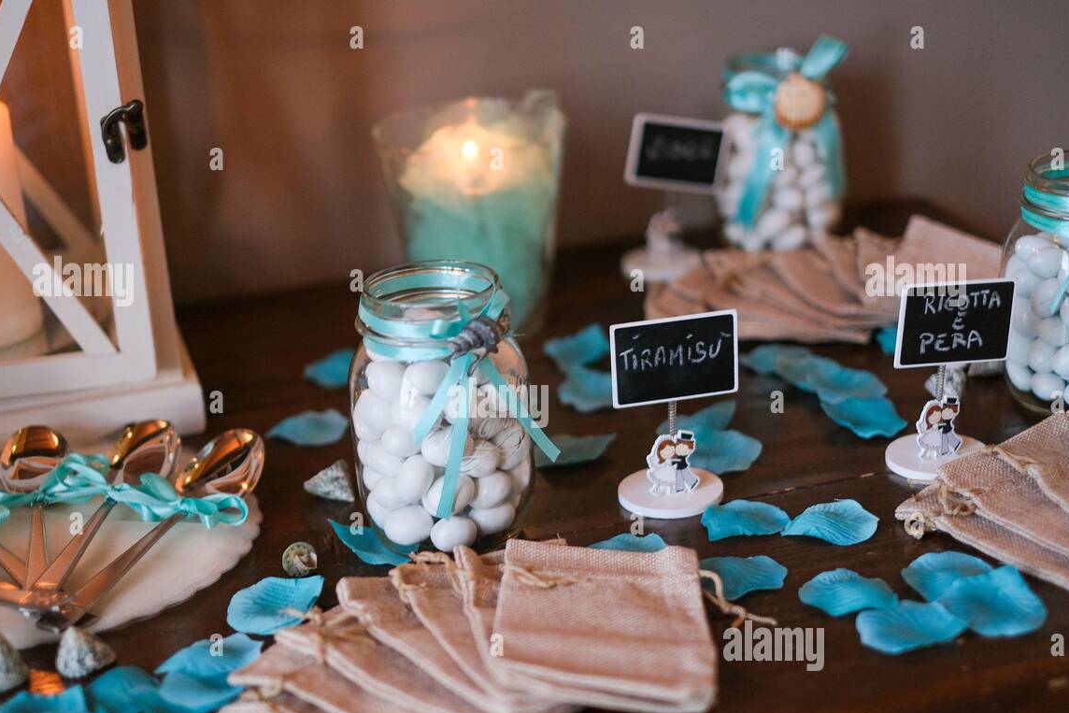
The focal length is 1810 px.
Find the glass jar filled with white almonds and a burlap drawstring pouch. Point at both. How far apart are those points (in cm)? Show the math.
Glass jar filled with white almonds: pixel (442, 409), depth: about 87.6 cm
Burlap drawstring pouch: pixel (391, 675), depth: about 80.9 cm
Difference in the image plane: about 12.1 cm
Depth difference = 87.6 - 80.9 = 6.7 cm
Total distance = sqrt(difference in the image plane^2 + depth difference^2) = sqrt(12.1^2 + 6.7^2) = 13.8 cm
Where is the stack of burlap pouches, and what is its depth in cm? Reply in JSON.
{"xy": [482, 657], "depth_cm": 80.4}
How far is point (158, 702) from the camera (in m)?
0.81
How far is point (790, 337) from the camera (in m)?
1.14
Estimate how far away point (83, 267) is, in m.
0.99
